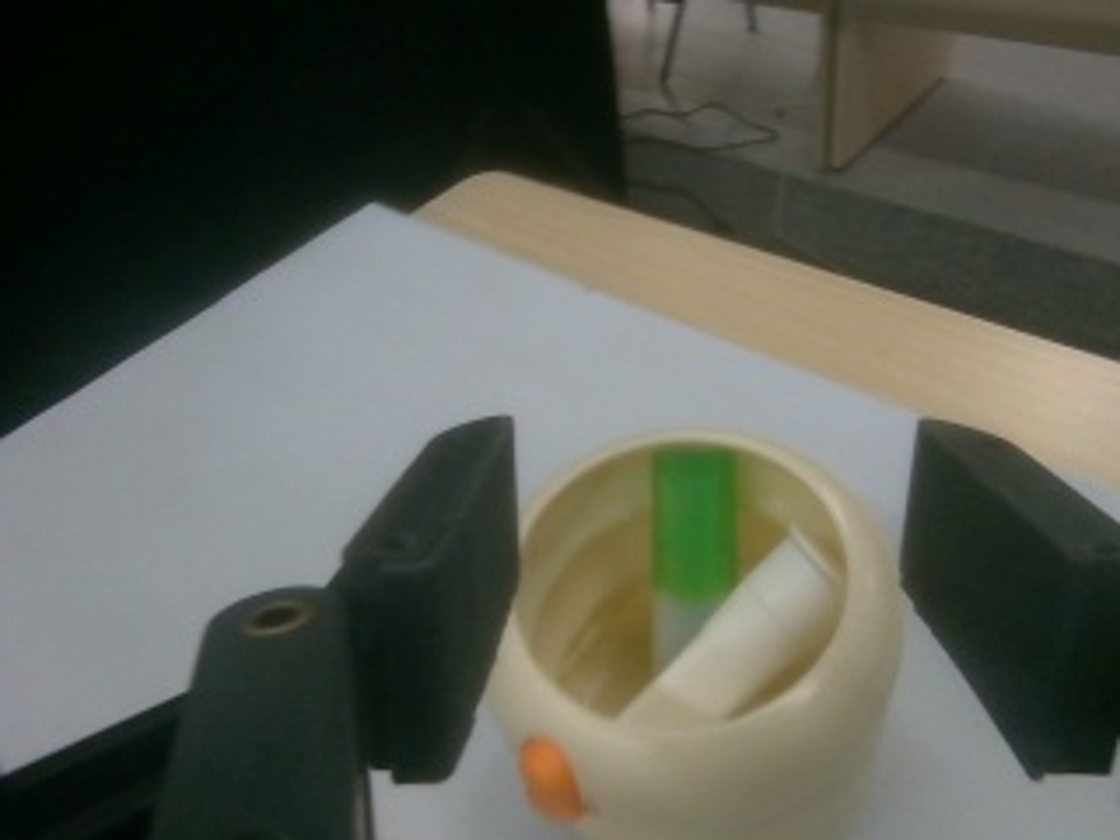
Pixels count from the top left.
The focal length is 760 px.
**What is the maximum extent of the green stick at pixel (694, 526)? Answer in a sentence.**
The estimated length of the green stick at pixel (694, 526) is 4.9 cm.

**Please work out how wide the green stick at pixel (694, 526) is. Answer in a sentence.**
The green stick at pixel (694, 526) is approximately 2.2 cm in width.

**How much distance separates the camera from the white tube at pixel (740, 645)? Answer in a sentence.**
The white tube at pixel (740, 645) lies at roughly 18.4 cm from the camera.

